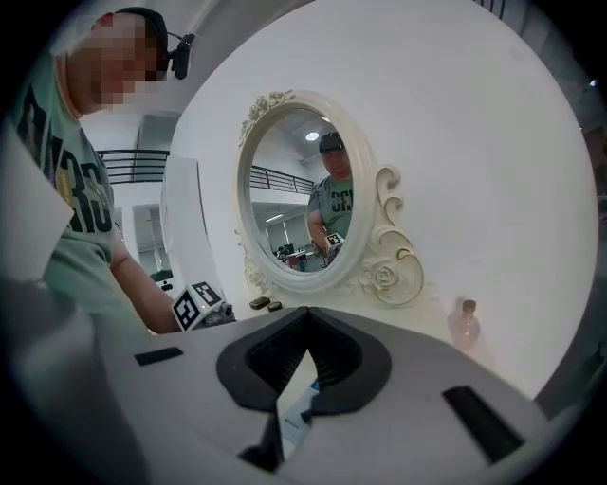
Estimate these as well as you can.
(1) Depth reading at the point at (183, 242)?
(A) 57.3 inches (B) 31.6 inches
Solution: B
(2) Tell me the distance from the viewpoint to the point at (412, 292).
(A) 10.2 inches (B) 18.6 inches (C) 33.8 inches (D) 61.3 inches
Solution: A
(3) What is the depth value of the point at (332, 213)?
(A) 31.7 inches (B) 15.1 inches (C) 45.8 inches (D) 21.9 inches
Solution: B
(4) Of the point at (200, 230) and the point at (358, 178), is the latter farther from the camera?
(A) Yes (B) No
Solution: B
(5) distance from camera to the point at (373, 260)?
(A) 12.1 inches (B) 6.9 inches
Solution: A
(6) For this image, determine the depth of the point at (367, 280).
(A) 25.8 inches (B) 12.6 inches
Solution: B
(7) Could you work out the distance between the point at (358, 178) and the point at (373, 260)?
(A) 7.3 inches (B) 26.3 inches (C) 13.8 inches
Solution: A
